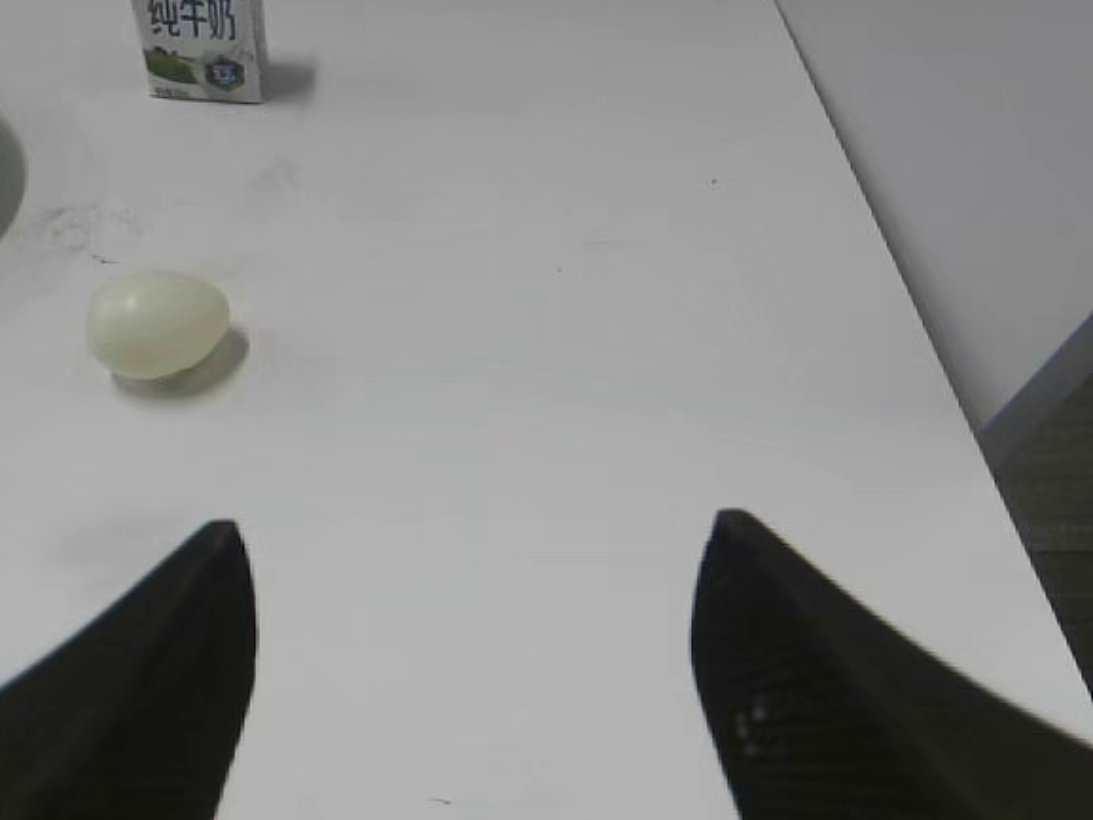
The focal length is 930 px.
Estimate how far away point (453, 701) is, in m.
0.33
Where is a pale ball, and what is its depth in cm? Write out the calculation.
Pixel: (158, 324)
Edge pixels: (158, 271), (158, 377)
Size in pixels = 377 - 271 = 106 px
True size: about 4.4 cm
Distance = focal length * true size / size in pixels = 930 * 4.4 / 106 = 38.6 cm
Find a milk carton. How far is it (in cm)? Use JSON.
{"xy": [196, 36], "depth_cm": 50.9}
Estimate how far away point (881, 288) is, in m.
0.46
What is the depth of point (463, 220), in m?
0.48
